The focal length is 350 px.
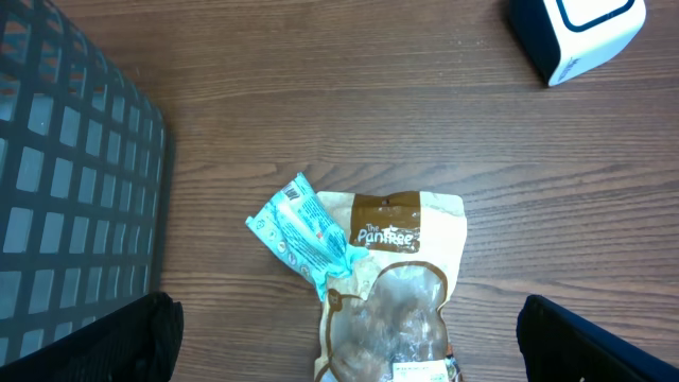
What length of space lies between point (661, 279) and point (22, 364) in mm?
459

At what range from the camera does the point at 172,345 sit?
99 millimetres

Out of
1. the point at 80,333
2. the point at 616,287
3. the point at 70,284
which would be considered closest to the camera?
the point at 80,333

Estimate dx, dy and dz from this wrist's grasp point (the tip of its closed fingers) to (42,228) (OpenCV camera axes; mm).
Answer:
(-182, -11, 114)

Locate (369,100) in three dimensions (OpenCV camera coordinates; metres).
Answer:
(0.033, -0.105, 0.394)

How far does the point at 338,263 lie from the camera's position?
1.022ft

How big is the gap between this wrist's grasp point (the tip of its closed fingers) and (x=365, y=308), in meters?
0.239

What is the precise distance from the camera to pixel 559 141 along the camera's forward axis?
365mm

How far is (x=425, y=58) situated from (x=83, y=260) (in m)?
0.380

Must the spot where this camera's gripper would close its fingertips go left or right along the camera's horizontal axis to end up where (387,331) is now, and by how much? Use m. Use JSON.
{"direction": "right", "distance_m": 0.044}

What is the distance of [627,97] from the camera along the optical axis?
0.367 metres

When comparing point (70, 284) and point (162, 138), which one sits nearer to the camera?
point (70, 284)

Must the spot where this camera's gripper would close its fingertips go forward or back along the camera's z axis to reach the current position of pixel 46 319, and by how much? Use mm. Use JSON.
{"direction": "forward", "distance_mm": 118}

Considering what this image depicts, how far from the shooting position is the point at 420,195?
35.0cm

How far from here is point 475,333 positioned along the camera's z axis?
13.29 inches

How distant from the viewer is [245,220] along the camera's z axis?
0.380m

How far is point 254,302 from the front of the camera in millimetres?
363

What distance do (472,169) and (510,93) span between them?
98 mm

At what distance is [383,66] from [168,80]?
0.264 metres

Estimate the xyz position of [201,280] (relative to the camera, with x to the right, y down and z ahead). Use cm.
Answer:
(-15.1, 9.6, 37.2)

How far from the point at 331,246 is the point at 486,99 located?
0.238m

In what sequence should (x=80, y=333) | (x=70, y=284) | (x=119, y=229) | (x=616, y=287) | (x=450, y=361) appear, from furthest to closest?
(x=616, y=287)
(x=450, y=361)
(x=119, y=229)
(x=70, y=284)
(x=80, y=333)

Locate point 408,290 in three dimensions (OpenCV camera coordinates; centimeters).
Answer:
(6.5, 9.3, 32.6)

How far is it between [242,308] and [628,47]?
0.509 m

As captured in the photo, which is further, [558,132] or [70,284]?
[558,132]

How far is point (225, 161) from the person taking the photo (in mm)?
396
